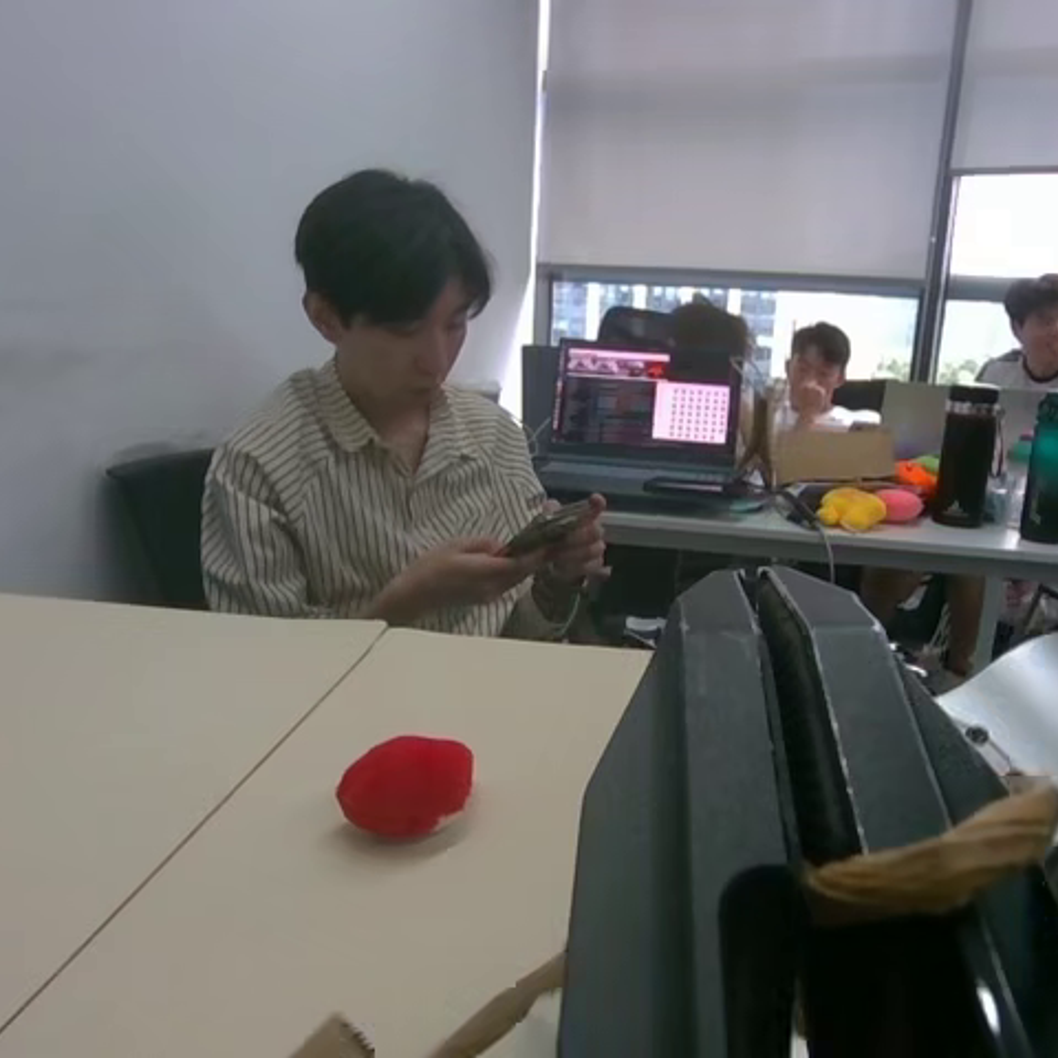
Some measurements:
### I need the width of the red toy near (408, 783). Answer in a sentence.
A gripper closing on the red toy near (408, 783) needs an opening of about 2.7 inches.

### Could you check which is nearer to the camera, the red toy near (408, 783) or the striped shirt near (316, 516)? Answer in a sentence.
In this photo, of the red toy near (408, 783) and the striped shirt near (316, 516), the one closer to the camera is the red toy.

